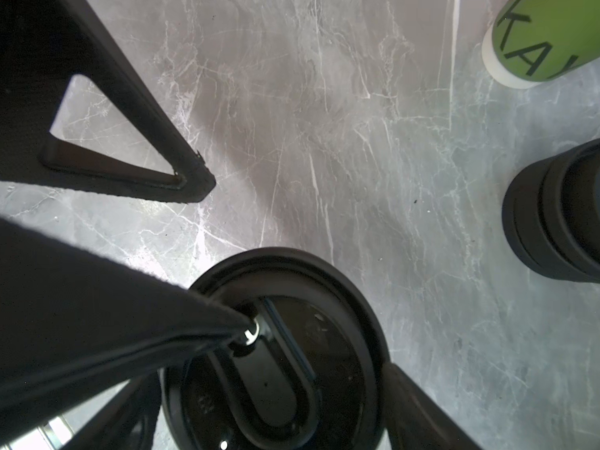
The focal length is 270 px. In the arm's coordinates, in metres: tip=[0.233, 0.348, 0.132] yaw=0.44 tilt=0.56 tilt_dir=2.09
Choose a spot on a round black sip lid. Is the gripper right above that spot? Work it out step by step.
Round black sip lid: pixel (271, 404)
Where the gripper would land: (266, 377)
Error right in the image ≈ 0.002 m
Error up in the image ≈ -0.008 m
Image right, in the arm's axes = (cos(yaw), sin(yaw)) = (cos(0.44), sin(0.44)) = (0.905, 0.426)
Image up, in the arm's axes = (-sin(yaw), cos(yaw)) = (-0.426, 0.905)
Move = error right * image right + error up * image up = 0.002 * (0.905, 0.426) + (-0.008) * (-0.426, 0.905) = (0.005, -0.006) m
Target = tip + move = (0.233, 0.348) + (0.005, -0.006) = (0.238, 0.342) m
Distance to move = sqrt(0.005^2 + (-0.006)^2) = 0.008 m
Lined up (within 0.02 m)? 0.008 < 0.02, so yes
